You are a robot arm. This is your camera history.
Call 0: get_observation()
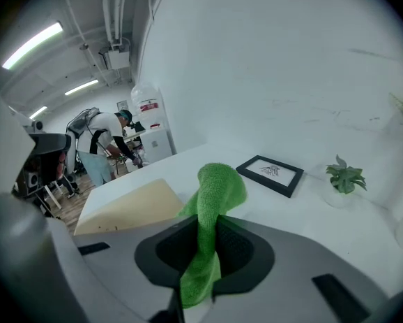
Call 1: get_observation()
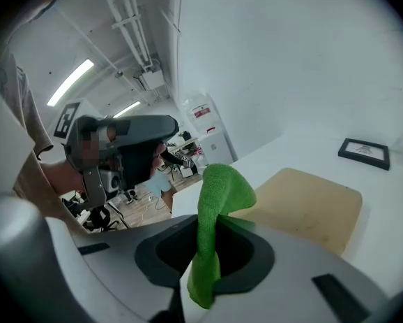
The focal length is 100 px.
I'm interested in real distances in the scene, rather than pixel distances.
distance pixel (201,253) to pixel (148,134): 14.3 centimetres
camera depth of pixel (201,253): 8.5 centimetres
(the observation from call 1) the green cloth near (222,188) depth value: 10.2 centimetres
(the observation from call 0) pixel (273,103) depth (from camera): 23.2 centimetres
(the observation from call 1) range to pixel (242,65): 44.9 centimetres
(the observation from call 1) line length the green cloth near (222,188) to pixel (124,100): 534.4 centimetres
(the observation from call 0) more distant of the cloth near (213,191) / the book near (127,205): the book
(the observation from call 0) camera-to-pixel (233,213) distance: 18.1 centimetres
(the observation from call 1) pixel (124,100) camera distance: 351.3 centimetres
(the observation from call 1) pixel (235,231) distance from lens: 6.7 centimetres
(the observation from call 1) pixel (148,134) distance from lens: 12.1 centimetres
